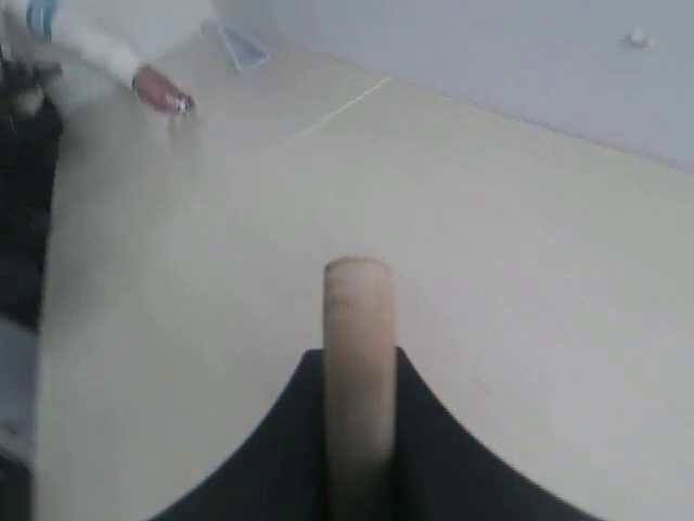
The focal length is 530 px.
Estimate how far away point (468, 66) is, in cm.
71.2
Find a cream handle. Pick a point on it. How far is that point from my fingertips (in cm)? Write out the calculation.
Where the fingertips would meet: pixel (352, 390), depth ≈ 12.0 cm
Cream handle: pixel (358, 346), depth ≈ 8.4 cm
Forward = object depth - fingertip depth = 8.4 - 12.0 = -3.6 cm
Right of the fingertips ≈ 0.1 cm
Down from the fingertips ≈ -1.7 cm
Straight-line distance = √(forward² + right² + down²) = √((-3.6)² + 0.1² + (-1.7)²) = 4.0 cm
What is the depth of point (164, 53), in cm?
205.9
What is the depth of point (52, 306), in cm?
87.7
